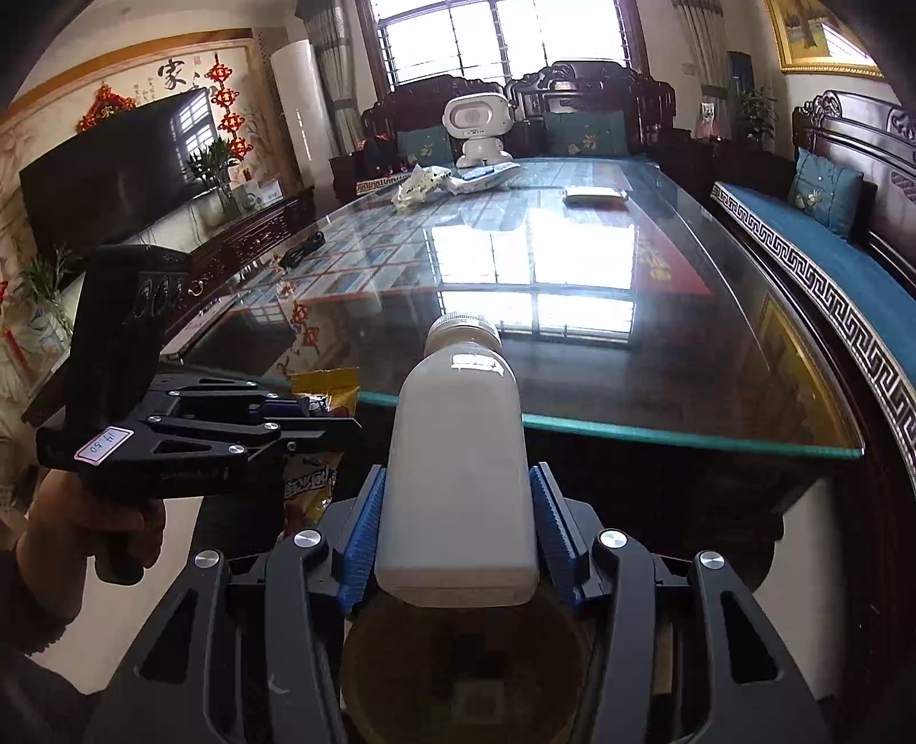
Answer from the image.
1. Setting something down next to the wrapper but not between the blue-white packet located at column 487, row 175 and the wrapper, which side of the wrapper should it go, right or left?
Left
2. Sweeping the wrapper farther from the blue-white packet located at column 487, row 175: fingers go on which side of the wrapper, left or right, in the camera view?
Right
3. For the wrapper and the blue-white packet located at column 487, row 175 to be equally far from the camera by moving only the wrapper, should the wrapper go toward the camera or away from the camera?
Away from the camera
4. Were both items moved onto the same ray from the camera without changing their distances, which would be the occluded one, the white plastic bottle located at column 458, row 458 or the blue-white packet located at column 487, row 175?
The blue-white packet
